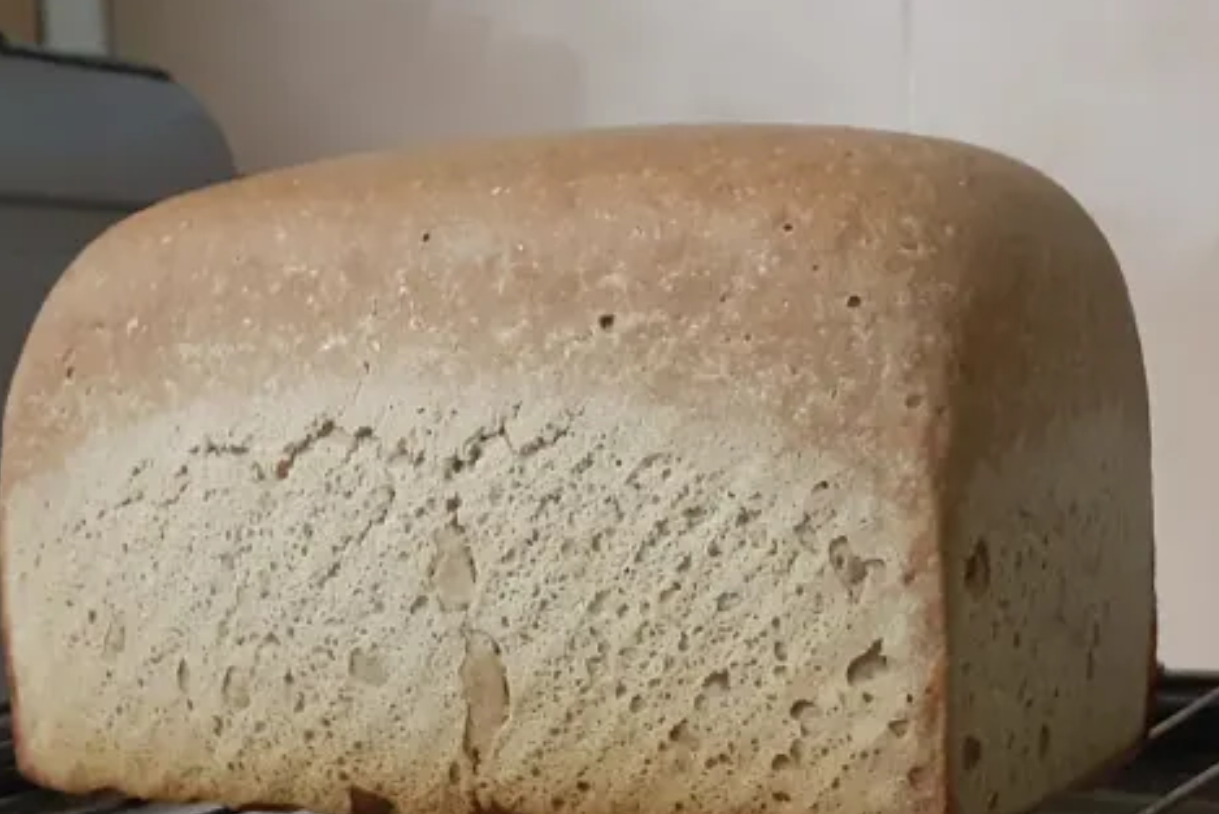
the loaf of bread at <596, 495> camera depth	58 centimeters
